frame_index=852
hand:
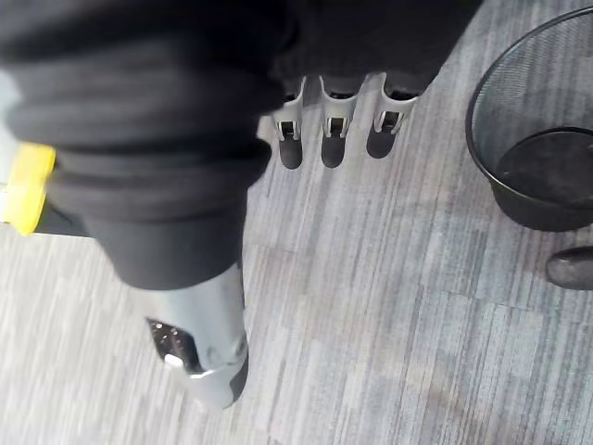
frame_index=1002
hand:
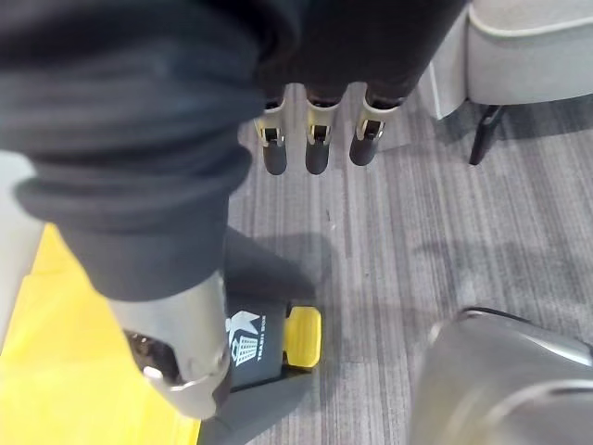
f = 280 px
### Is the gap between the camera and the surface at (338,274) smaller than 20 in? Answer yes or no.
no

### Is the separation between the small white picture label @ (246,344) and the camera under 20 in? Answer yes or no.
yes

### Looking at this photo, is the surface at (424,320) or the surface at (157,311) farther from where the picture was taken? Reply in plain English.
Of the surface at (424,320) and the surface at (157,311), the camera is farther from the surface at (424,320).

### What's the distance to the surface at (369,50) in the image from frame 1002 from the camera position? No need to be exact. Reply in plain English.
The distance between the lens and the surface at (369,50) in the image from frame 1002 is 3 in.

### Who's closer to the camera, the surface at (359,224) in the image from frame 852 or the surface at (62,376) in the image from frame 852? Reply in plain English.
From the camera's viewpoint, the closer of the surface at (359,224) in the image from frame 852 and the surface at (62,376) in the image from frame 852 is the surface at (359,224) in the image from frame 852.

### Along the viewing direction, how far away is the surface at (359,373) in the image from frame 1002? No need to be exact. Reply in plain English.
In camera coordinates, the surface at (359,373) in the image from frame 1002 has a depth of 22 in.

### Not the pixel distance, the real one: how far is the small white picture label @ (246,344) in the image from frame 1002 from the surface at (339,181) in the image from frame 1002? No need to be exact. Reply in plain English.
Going straight from the small white picture label @ (246,344) in the image from frame 1002 to the surface at (339,181) in the image from frame 1002 covers 20 in.

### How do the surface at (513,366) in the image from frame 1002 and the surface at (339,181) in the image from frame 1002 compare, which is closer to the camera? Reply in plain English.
Between the surface at (513,366) in the image from frame 1002 and the surface at (339,181) in the image from frame 1002, the one closer to the camera is the surface at (513,366) in the image from frame 1002.

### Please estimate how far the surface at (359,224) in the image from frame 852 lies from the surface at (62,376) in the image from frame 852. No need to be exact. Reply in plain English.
Measured in 3D, the distance from the surface at (359,224) in the image from frame 852 to the surface at (62,376) in the image from frame 852 is 58 in.

